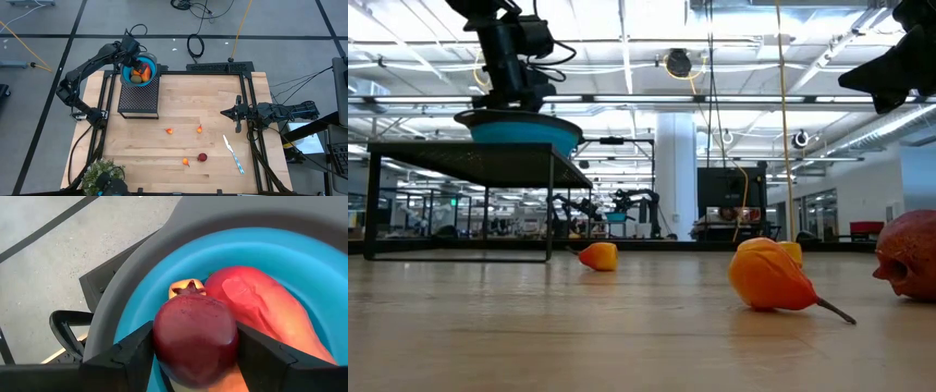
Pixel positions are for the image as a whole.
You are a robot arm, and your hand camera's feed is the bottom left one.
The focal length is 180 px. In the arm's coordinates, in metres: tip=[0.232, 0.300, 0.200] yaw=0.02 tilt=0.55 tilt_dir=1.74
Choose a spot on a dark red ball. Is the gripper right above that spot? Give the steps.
Dark red ball: pixel (196, 338)
Going straight down, the gripper lands at: (191, 326)
Offset right in the picture ~ 0.002 m
Offset up in the picture ~ -0.006 m
Picture right, in the arm's axes = (cos(yaw), sin(yaw)) = (cos(0.02), sin(0.02)) = (1.000, 0.020)
Picture up, in the arm's axes = (-sin(yaw), cos(yaw)) = (-0.020, 1.000)
Move = offset right * picture right + offset up * picture up = 0.002 * (1.000, 0.020) + (-0.006) * (-0.020, 1.000) = (0.002, -0.006) m
Goal = tip + move = (0.232, 0.300) + (0.002, -0.006) = (0.234, 0.294) m
Length of the move = sqrt(0.002**2 + (-0.006)**2) = 0.006 m
Lined up (within 0.02 m)? 0.006 < 0.02, so yes
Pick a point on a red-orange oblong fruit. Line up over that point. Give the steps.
Red-orange oblong fruit: pixel (261, 305)
Going straight down, the gripper lands at: (191, 326)
Offset right in the picture ~ 0.044 m
Offset up in the picture ~ 0.013 m
Picture right, in the arm's axes = (cos(yaw), sin(yaw)) = (cos(0.02), sin(0.02)) = (1.000, 0.020)
Picture up, in the arm's axes = (-sin(yaw), cos(yaw)) = (-0.020, 1.000)
Move = offset right * picture right + offset up * picture up = 0.044 * (1.000, 0.020) + 0.013 * (-0.020, 1.000) = (0.044, 0.014) m
Goal = tip + move = (0.232, 0.300) + (0.044, 0.014) = (0.276, 0.314) m
Length of the move = sqrt(0.044**2 + 0.014**2) = 0.046 m
Lined up to begin with (within 0.02 m)? 0.046 >= 0.02, so no
